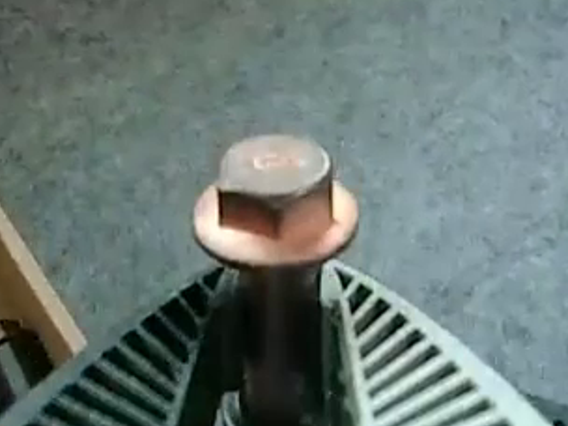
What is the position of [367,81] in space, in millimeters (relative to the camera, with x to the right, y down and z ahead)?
(36, -57, 365)

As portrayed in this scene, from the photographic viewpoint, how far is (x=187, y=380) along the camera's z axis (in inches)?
3.89

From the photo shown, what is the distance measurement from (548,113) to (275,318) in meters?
0.295

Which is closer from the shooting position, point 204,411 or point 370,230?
point 204,411

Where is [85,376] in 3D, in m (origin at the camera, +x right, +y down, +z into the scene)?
(-0.023, 0.018, 0.098)

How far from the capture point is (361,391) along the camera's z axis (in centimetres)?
9.5

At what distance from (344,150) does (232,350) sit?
9.28 inches

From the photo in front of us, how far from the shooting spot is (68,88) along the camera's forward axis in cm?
33.9

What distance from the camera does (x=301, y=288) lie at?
0.103m

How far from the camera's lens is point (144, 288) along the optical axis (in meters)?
0.298

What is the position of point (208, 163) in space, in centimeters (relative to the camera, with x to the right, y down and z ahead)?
(-2.9, -1.9, 32.9)

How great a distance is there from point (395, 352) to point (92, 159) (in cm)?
24.1

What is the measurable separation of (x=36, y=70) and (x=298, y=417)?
0.856 ft

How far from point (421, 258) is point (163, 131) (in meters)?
0.112

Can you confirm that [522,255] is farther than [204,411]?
Yes

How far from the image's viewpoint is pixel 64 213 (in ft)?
1.013

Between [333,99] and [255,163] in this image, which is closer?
[255,163]

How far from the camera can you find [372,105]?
35.8 cm

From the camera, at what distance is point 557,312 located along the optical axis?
319 millimetres

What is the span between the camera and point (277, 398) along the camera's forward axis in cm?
11.5
